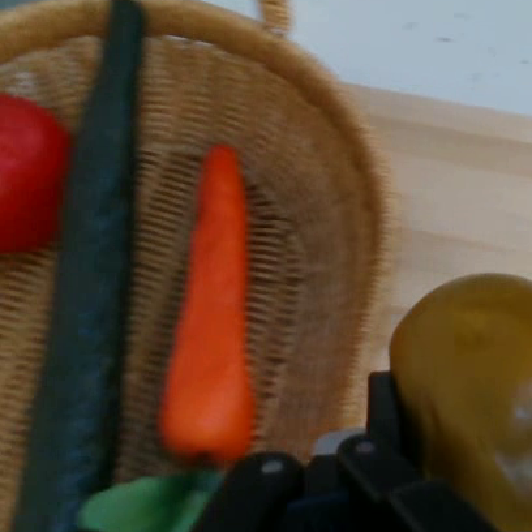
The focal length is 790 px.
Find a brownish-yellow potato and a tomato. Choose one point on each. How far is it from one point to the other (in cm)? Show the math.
Brownish-yellow potato: at (531, 402), depth: about 14.6 cm
Tomato: at (9, 141), depth: about 37.0 cm
Gap in the image plane: about 21.5 cm
Depth gap = 37.0 - 14.6 = 22.4 cm
Distance = sqrt(gap in the image plane^2 + depth gap^2) = sqrt(21.5^2 + 22.4^2) = 31.0 cm
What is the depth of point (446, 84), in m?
0.484
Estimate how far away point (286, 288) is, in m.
0.410
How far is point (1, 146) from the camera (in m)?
0.368
